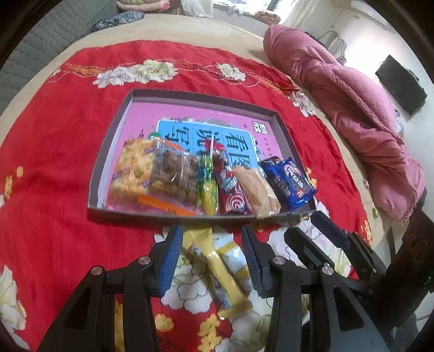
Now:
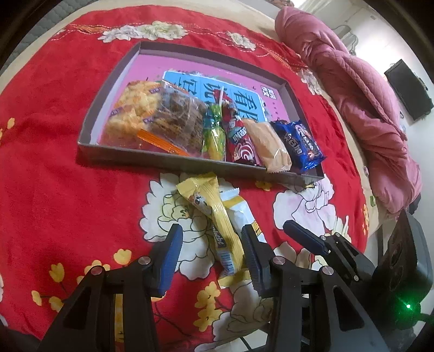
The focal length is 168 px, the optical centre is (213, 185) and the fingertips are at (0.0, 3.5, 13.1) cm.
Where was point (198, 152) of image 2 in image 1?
[194, 206]
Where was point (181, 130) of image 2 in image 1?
[176, 189]
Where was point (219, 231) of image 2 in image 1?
[214, 275]
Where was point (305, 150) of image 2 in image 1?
[294, 190]
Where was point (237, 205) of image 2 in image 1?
[231, 251]
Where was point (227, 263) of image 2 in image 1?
[224, 300]
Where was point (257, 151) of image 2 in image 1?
[248, 198]
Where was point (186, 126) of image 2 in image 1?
[180, 186]
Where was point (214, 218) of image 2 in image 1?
[210, 265]
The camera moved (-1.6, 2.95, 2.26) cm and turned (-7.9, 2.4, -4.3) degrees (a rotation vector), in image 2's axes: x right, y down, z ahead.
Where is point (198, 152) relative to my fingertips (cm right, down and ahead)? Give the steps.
Same point in image 1: (194, 206)
Lens distortion: small
With the camera's turn undone = (194, 206) rotated by (7.9, -2.4, 4.3) degrees = (186, 181)
Shift in y = 181 - 152 = 29 px
Pixels from centre = 181 - 185 = -4 px
Depth = (focal length * move down - pixels from centre * move ahead) / shift = (168 * 2.95 - (-4) * 2.26) / 29 = (495.6 - (-9.04)) / 29 = 504.64 / 29 = 17.4 cm
Right of the camera = (x - centre x) * depth / focal length = (198 - 213) * 17.4 / 168 = -1.6 cm
Down from the camera = (y - centre y) * depth / focal length = (152 - 185) * 17.4 / 168 = -3.4 cm
Offset = (right, down, depth) - fingertips = (-1.6, -3.4, 17.4) - (0.0, 3.5, 13.1) = (-1.6, -6.9, 4.3) cm
Between the fingers? no
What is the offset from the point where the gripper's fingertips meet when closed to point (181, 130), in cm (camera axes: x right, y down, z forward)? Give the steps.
Same point in image 1: (176, 189)
Lens distortion: too large to triangulate
Depth by eye ~ 14.7 cm
Right of the camera ~ -3.0 cm
Down from the camera ~ -5.1 cm
Offset = (right, down, depth) - fingertips = (-3.0, -5.1, 14.7) - (0.0, 3.5, 13.1) = (-3.0, -8.6, 1.6) cm
Between the fingers? no
